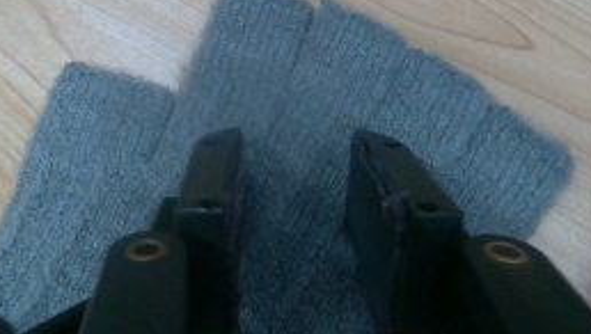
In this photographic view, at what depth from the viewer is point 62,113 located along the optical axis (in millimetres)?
108

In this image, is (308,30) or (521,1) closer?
(308,30)

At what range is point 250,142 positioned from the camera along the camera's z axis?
98 mm

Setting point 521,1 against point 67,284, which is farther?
point 521,1

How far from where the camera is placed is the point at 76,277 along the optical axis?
0.090m

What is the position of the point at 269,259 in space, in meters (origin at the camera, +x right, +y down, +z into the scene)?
(-0.005, 0.017, 0.091)

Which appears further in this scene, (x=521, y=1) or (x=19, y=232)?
(x=521, y=1)

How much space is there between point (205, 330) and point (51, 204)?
4.6 centimetres

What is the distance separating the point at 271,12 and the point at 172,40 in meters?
0.029

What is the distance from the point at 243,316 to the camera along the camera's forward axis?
0.285 feet

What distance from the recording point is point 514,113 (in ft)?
0.398

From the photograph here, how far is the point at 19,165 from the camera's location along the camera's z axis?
0.369 ft

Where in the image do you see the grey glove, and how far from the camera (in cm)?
(278, 175), 9.7 cm

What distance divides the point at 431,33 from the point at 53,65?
99mm

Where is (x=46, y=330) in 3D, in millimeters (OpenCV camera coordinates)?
(-31, 21, 60)

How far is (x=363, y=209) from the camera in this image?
0.282 feet

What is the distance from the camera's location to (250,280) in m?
0.089

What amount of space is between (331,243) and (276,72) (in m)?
0.037
